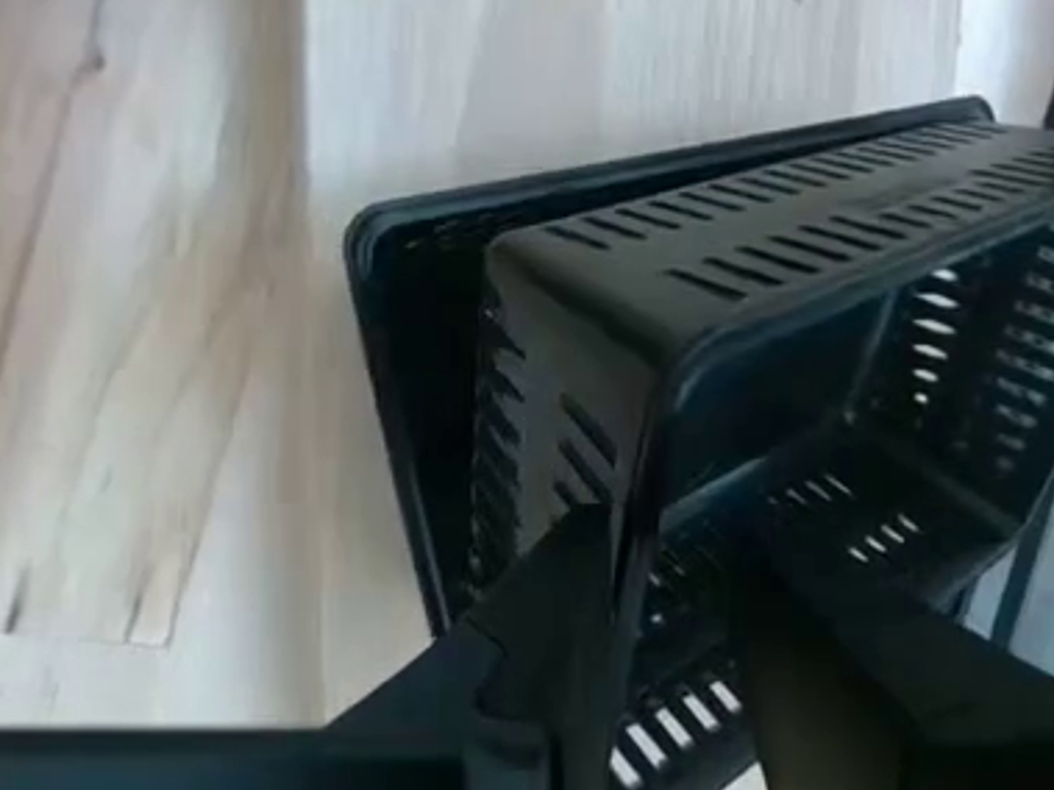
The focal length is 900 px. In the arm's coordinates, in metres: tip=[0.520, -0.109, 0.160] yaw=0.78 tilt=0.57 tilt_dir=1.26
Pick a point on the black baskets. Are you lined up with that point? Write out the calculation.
Black baskets: pixel (793, 299)
Where the gripper would land: (492, 467)
Offset right in the picture ≈ 0.017 m
Offset up in the picture ≈ 0.028 m
Picture right, in the arm's axes = (cos(yaw), sin(yaw)) = (cos(0.78), sin(0.78)) = (0.711, 0.703)
Picture up, in the arm's axes = (-sin(yaw), cos(yaw)) = (-0.703, 0.711)
Move = offset right × picture right + offset up × picture up = 0.017 × (0.711, 0.703) + 0.028 × (-0.703, 0.711) = (-0.008, 0.032) m
New position = tip + move = (0.520, -0.109) + (-0.008, 0.032) = (0.512, -0.077) m
Length of the move = √((-0.008)² + 0.032²) = 0.033 m
Lined up (within 0.02 m)? 0.033 ≥ 0.02, so no
